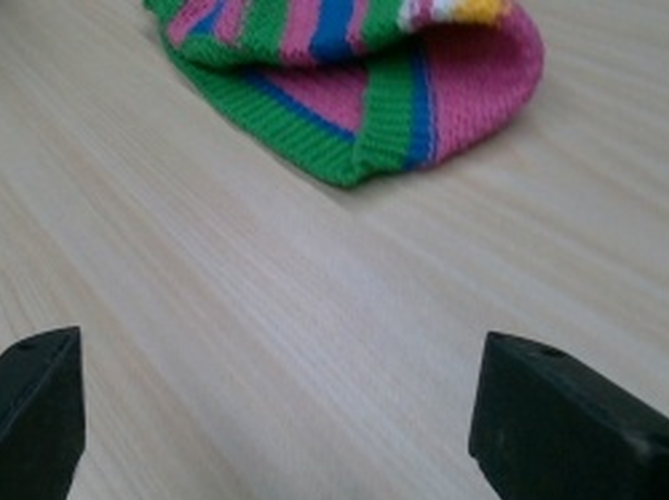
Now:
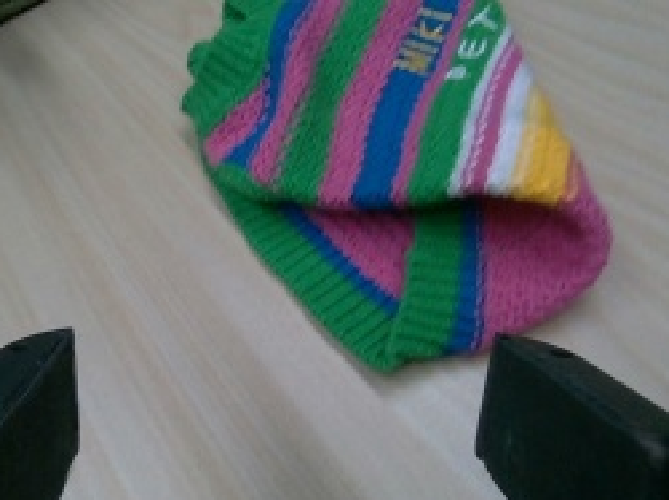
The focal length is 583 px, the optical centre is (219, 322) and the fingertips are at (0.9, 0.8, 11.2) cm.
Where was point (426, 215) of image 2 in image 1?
[376, 61]
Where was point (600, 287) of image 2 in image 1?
[538, 109]
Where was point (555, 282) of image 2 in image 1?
[497, 96]
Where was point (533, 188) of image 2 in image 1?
[474, 6]
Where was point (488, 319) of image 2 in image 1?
[441, 132]
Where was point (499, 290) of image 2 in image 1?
[448, 108]
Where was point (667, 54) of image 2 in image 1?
out of view
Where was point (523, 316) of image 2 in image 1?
[472, 127]
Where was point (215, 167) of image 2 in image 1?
[179, 45]
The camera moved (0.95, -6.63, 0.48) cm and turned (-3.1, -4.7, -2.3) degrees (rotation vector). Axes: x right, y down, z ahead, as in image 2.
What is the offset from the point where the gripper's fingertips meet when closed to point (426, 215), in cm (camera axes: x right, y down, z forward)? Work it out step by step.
Match in image 1: (376, 61)
Lens distortion: small
Corrected for the turn = (376, 61) rotated by (3.1, 4.7, 2.3) degrees = (445, 22)
Disparity in y = 22 - 215 = -193 px
Pixels from centre = 22 - 322 = -300 px
Depth = (focal length * move down - pixels from centre * move ahead) / disparity = (583 * (-6.63) - (-300) * 0.48) / (-193) = (-3865.29 - (-144)) / (-193) = -3721.29 / (-193) = 19.3 cm
Right of the camera = (x - centre x) * depth / focal length = (426 - 219) * 19.3 / 583 = 6.9 cm
Down from the camera = (y - centre y) * depth / focal length = (215 - 322) * 19.3 / 583 = -3.5 cm
From the fingertips = (right, down, depth) - fingertips = (6.9, -3.5, 19.3) - (0.9, 0.8, 11.2) = (6.0, -4.3, 8.1) cm
Would the fingertips close on that exact spot? no
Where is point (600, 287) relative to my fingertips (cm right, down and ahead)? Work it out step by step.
Match in image 1: (538, 109)
Lens distortion: small
Corrected for the turn = (538, 109) rotated by (3.1, 4.7, 2.3) degrees = (621, 75)
Disparity in y = 75 - 287 = -212 px
Pixels from centre = 75 - 322 = -247 px
Depth = (focal length * move down - pixels from centre * move ahead) / disparity = (583 * (-6.63) - (-247) * 0.48) / (-212) = (-3865.29 - (-118.56)) / (-212) = -3746.73 / (-212) = 17.7 cm
Right of the camera = (x - centre x) * depth / focal length = (600 - 219) * 17.7 / 583 = 11.6 cm
Down from the camera = (y - centre y) * depth / focal length = (287 - 322) * 17.7 / 583 = -1.1 cm
From the fingertips = (right, down, depth) - fingertips = (11.6, -1.1, 17.7) - (0.9, 0.8, 11.2) = (10.7, -1.9, 6.5) cm
Would the fingertips close on that exact spot? no
